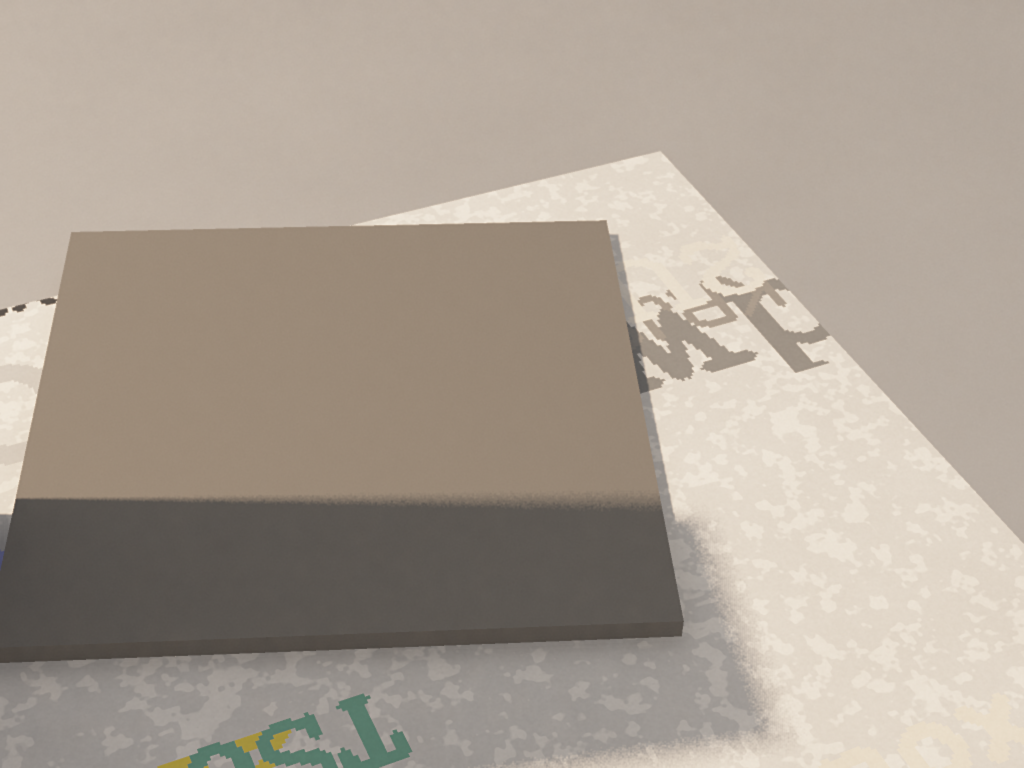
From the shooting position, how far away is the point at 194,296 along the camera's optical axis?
1.071 feet

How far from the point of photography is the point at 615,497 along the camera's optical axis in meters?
0.288

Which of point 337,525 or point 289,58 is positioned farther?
point 289,58

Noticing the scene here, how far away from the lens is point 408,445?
296 mm

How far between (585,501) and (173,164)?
0.137m

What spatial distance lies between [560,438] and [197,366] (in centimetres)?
6.8

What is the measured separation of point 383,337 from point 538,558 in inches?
2.46

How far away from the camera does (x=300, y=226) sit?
1.163 ft

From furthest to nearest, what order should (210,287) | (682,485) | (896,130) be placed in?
(896,130), (210,287), (682,485)

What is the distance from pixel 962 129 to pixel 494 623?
0.187 meters

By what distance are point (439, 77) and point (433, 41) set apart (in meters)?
0.017

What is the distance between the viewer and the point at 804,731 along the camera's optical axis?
0.842 feet

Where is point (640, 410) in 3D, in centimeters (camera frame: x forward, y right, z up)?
(30.5, 2.3, -0.5)

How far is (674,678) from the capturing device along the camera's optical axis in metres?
0.264

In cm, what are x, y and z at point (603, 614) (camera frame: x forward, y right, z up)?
(26.8, 1.4, -3.6)

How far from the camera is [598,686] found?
262 mm

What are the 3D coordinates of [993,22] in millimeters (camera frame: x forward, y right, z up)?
(426, 120, 90)

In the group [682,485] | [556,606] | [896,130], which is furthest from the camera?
[896,130]

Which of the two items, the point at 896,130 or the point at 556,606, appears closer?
the point at 556,606

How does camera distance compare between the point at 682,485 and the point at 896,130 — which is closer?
the point at 682,485

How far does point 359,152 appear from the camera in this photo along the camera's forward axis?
376 mm

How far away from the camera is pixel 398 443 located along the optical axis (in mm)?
297

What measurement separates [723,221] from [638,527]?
0.096 m
